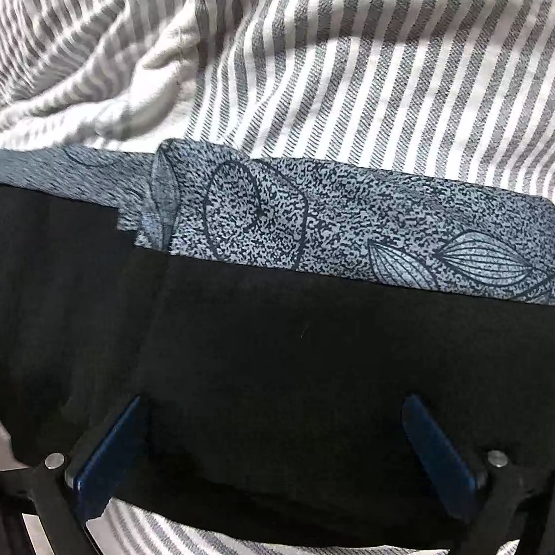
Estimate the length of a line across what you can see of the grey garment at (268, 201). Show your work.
True size: about 5.2 cm
Edges: (258, 266), (275, 158)
Size in pixels = sqrt((275 - 258)^2 + (266 - 158)^2) = 109 px
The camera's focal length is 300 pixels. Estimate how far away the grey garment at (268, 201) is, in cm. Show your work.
Distance from the camera = focal length * true size / size in pixels = 300 * 5.2 / 109 = 14.3 cm
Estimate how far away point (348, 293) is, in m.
0.14
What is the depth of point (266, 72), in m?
0.15
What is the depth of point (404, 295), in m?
0.13
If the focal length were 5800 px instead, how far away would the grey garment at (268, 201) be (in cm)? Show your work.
Distance from the camera = focal length * true size / size in pixels = 5800 * 5.2 / 109 = 276.7 cm
